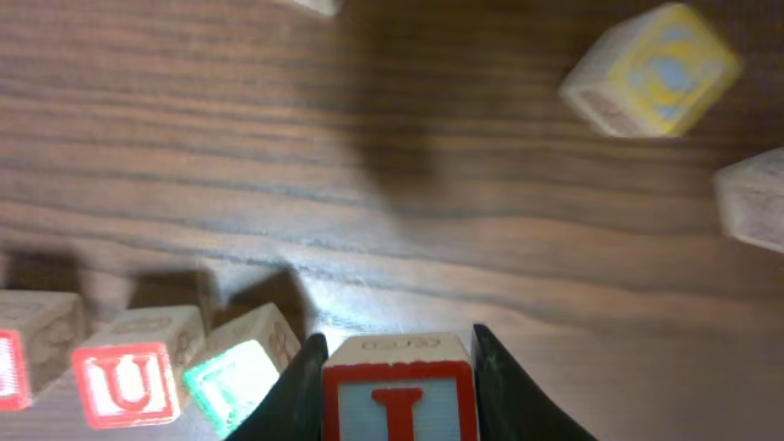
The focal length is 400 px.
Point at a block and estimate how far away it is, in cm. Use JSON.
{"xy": [396, 377], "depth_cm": 7.5}
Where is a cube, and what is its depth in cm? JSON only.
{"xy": [42, 316], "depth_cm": 13.9}
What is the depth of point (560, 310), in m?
0.170
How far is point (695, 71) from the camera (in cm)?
12.2
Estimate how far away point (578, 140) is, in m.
0.155
